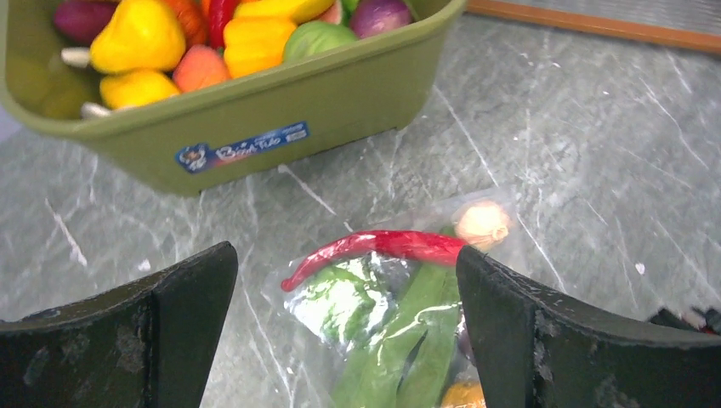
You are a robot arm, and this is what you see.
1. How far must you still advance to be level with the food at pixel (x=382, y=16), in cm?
31.7 cm
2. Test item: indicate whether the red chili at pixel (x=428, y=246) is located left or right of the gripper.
Right
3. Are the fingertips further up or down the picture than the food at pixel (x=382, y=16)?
Down
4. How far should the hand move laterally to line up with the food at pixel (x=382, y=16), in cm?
2.7 cm to the right
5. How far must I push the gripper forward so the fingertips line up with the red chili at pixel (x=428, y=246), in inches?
3.3 in
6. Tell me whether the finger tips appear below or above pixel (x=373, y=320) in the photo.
Above
